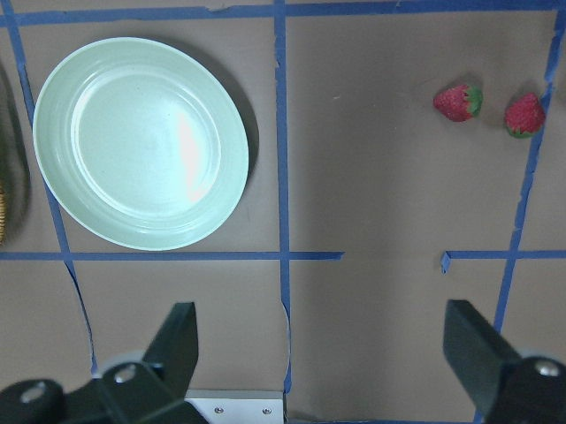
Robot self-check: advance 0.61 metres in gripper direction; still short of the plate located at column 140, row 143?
No
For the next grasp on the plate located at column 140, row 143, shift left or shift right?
Left.
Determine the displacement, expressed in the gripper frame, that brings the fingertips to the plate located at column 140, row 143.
0.160 metres to the left, 0.052 metres up and 0.248 metres forward.
